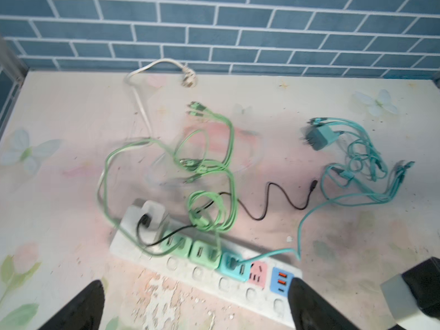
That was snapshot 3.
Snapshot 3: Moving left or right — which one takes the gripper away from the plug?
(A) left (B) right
(A) left
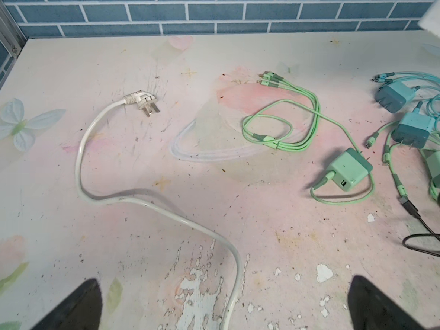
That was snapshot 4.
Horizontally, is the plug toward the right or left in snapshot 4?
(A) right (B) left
(B) left
